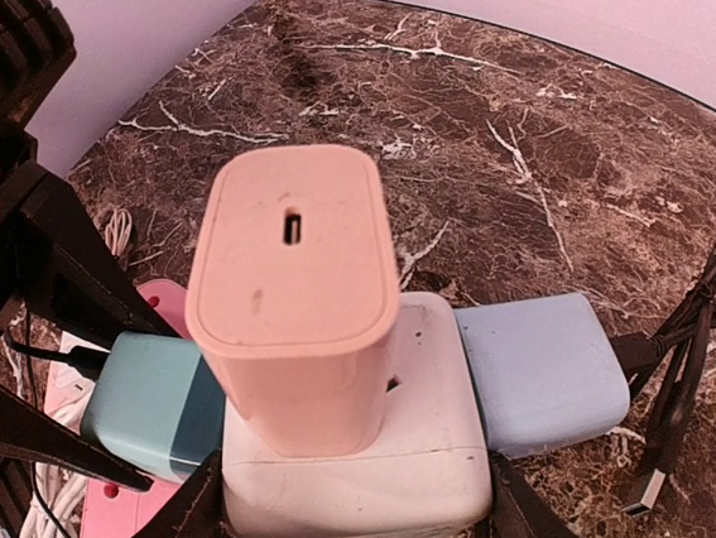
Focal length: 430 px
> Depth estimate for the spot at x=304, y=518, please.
approximately 0.072 m
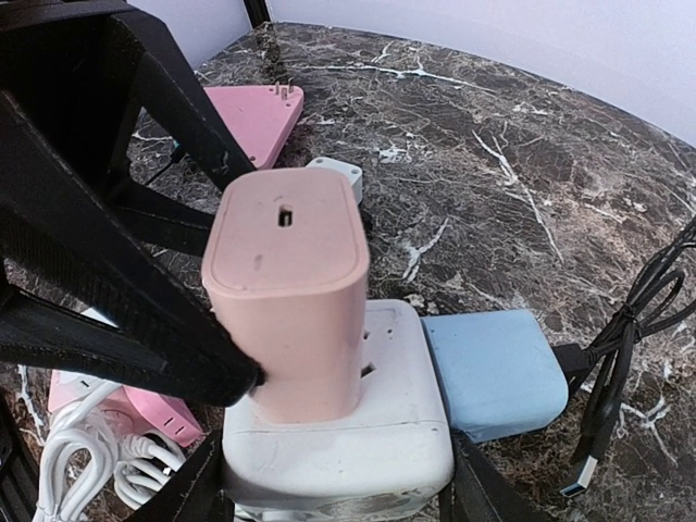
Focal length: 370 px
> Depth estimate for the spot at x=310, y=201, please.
approximately 0.071 m
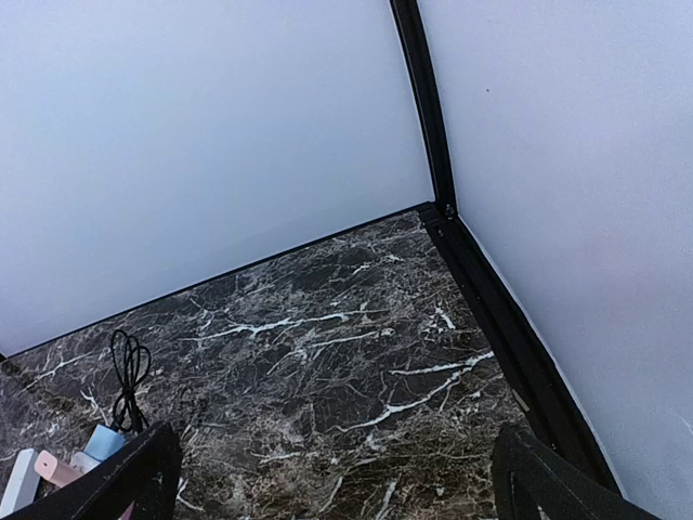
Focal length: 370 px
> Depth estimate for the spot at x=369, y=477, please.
approximately 0.078 m
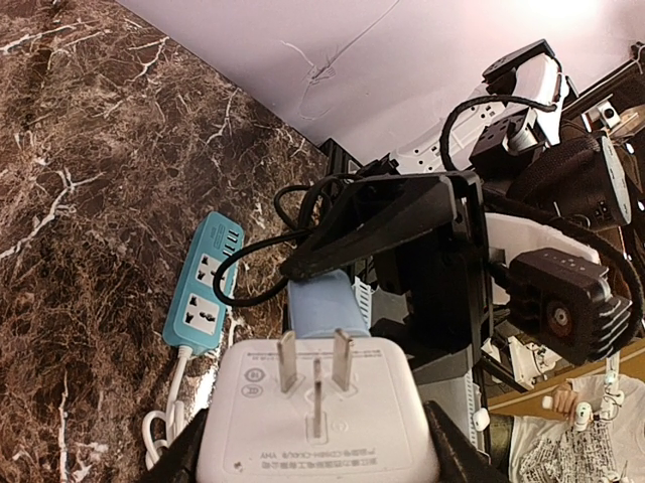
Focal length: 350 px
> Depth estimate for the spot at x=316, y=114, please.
approximately 0.726 m
